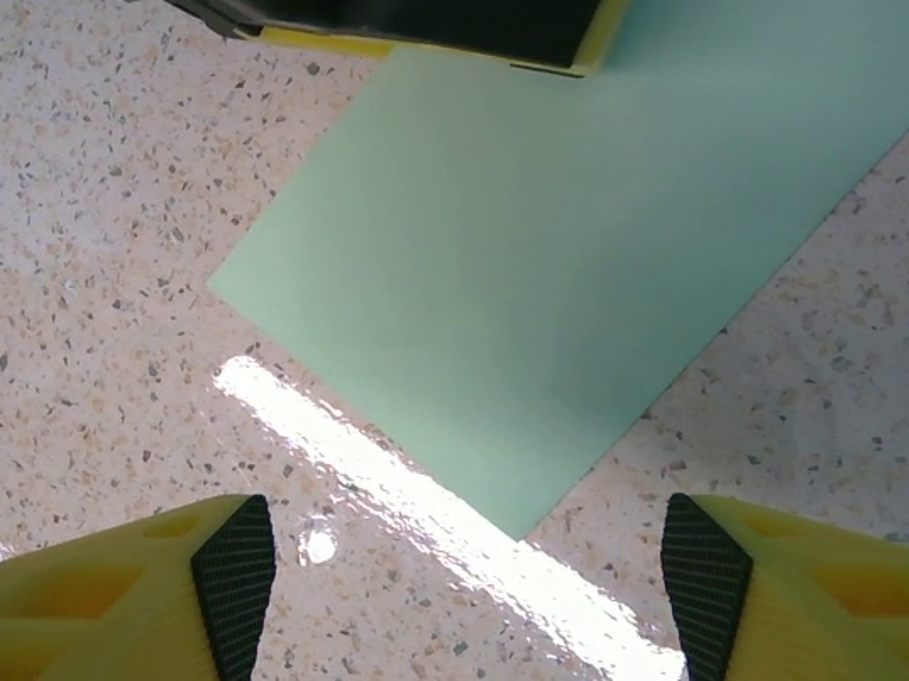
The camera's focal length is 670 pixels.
Query: Forward distance along the gripper's axis, fingertips to the pale mint-green paper sheet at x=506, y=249 (cm)? Return JSON.
Result: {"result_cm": 8.0}
Query: Gripper needs to go left or right to reach the pale mint-green paper sheet? Return JSON.
Result: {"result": "right"}
Query: The pale mint-green paper sheet: how far above or below the gripper axis, as the wrist camera sees it (cm)? Return JSON. Count down as positive.
Result: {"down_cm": -0.8}
